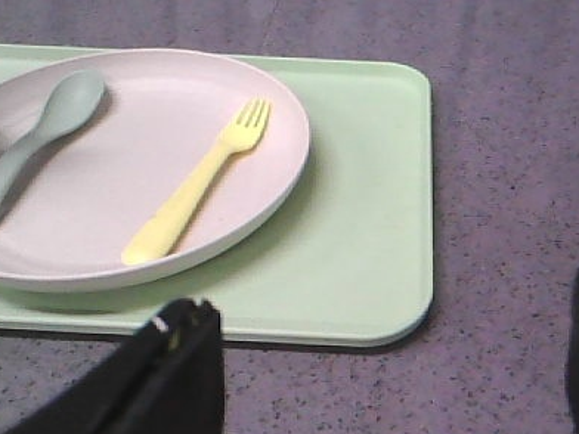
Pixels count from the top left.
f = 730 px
Q: Point to the fork, then give the depth in centimeters.
A: [197, 186], 42.1 centimeters
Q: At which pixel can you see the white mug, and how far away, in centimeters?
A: no white mug visible
